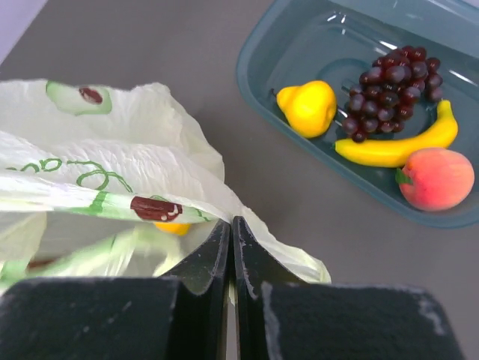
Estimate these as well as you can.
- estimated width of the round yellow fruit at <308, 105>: 0.069 m
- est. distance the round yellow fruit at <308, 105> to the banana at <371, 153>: 0.105 m
